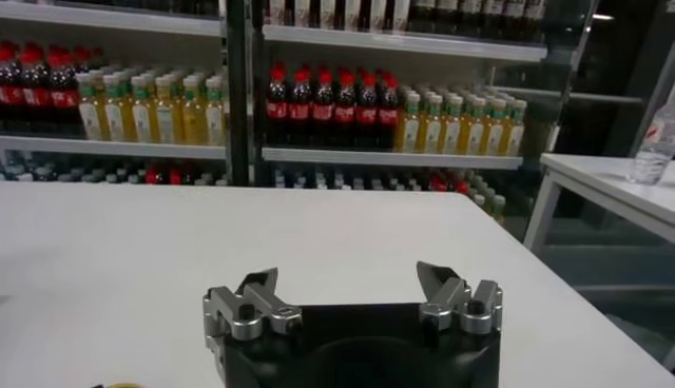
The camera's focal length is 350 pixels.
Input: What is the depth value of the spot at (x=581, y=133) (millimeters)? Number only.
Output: 1992
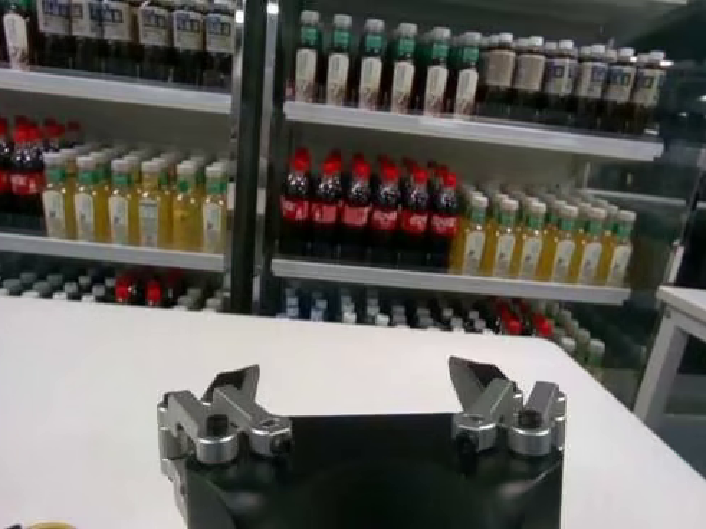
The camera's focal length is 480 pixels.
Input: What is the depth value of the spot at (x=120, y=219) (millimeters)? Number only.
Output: 1081
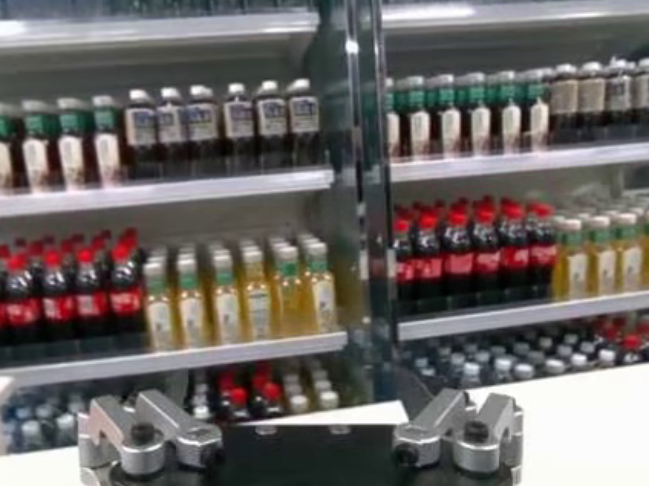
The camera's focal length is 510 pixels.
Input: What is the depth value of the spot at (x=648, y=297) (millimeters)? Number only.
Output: 1278
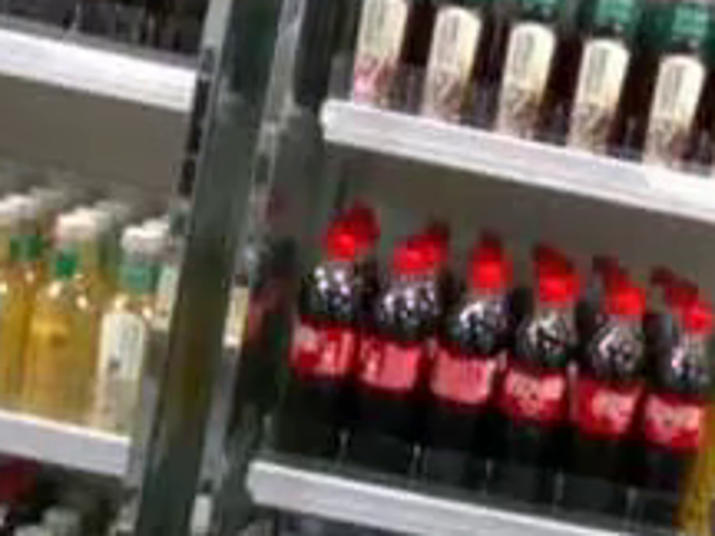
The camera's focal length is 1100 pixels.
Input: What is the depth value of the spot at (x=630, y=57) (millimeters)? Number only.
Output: 1063
